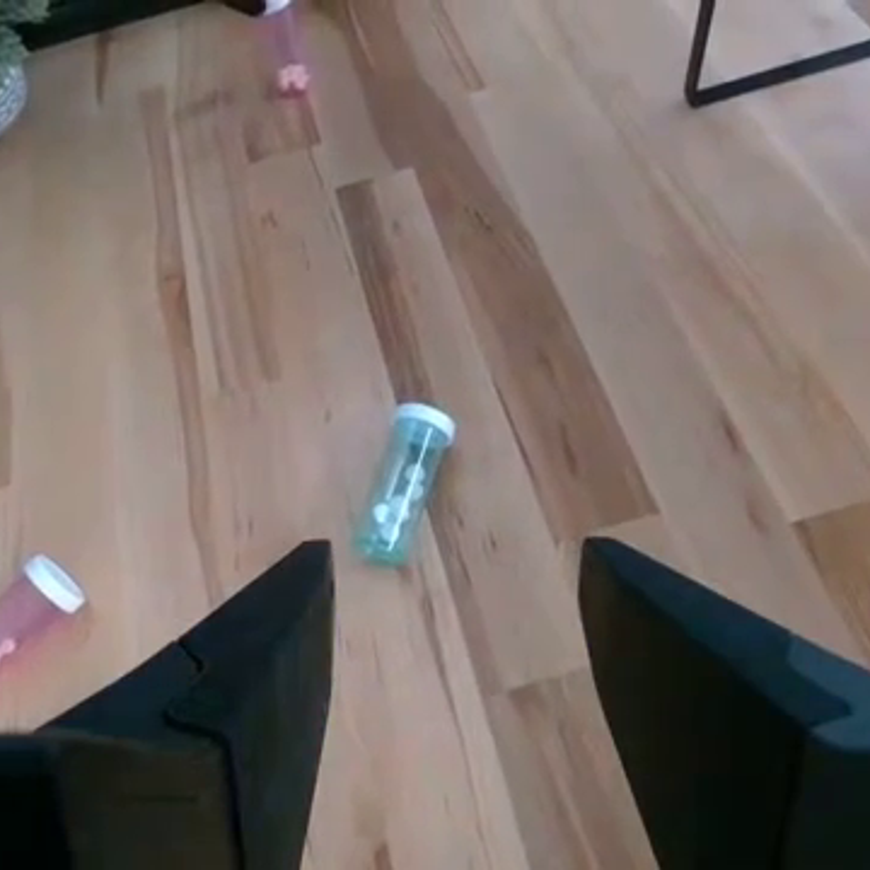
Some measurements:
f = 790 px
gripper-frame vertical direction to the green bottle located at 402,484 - down
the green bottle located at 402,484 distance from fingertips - 20.9 cm
